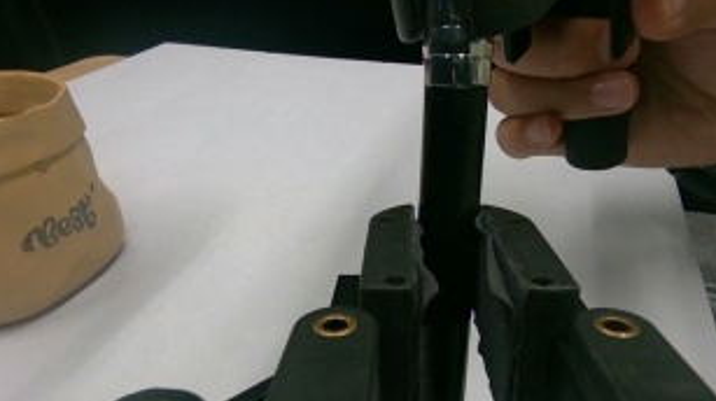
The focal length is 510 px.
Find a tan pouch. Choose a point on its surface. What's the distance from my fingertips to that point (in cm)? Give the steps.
Where the fingertips would meet: at (455, 279), depth ≈ 11.2 cm
Tan pouch: at (5, 201), depth ≈ 18.4 cm
Forward = object depth - fingertip depth = 18.4 - 11.2 = 7.2 cm
Right of the fingertips ≈ -15.8 cm
Down from the fingertips ≈ -2.7 cm
Distance = √(forward² + right² + down²) = √(7.2² + (-15.8)² + (-2.7)²) = 17.6 cm
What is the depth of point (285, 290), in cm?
22.9
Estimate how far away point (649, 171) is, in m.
0.331
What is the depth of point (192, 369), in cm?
19.1
